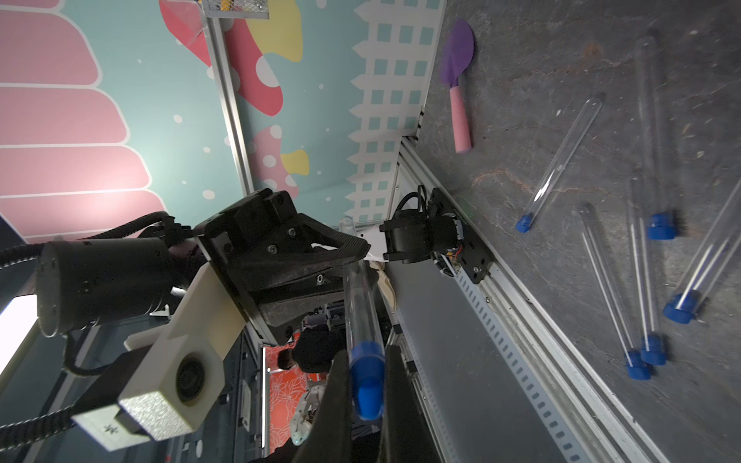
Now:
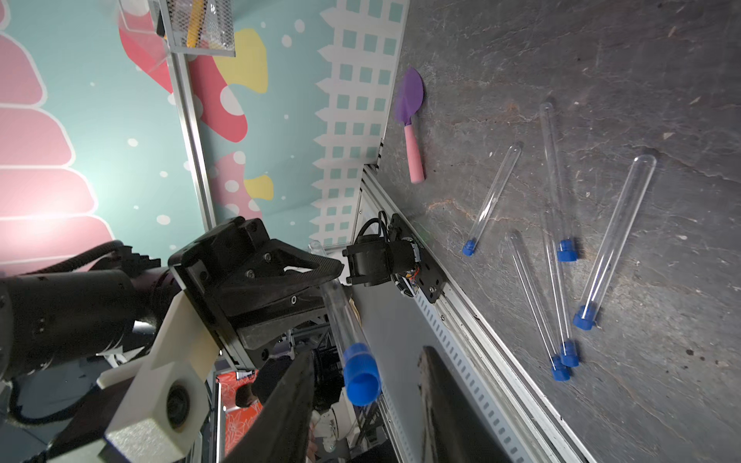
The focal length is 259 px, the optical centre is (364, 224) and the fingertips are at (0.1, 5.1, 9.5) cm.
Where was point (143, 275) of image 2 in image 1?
[183, 244]
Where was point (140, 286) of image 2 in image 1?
[179, 253]
